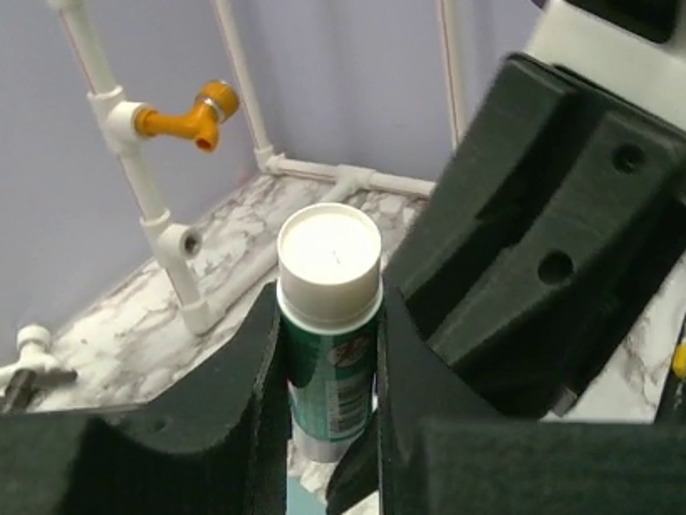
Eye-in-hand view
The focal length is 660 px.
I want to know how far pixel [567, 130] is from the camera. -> 7.0 inches
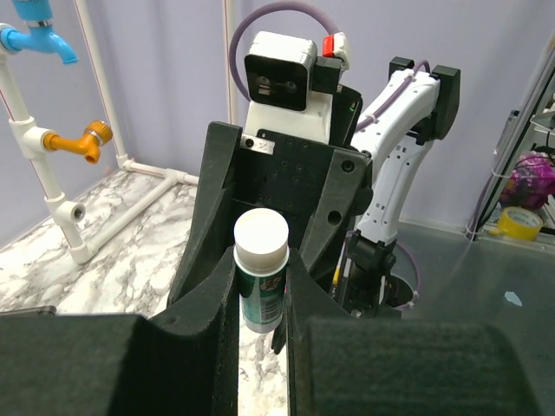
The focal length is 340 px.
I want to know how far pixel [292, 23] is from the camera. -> 29.2 inches
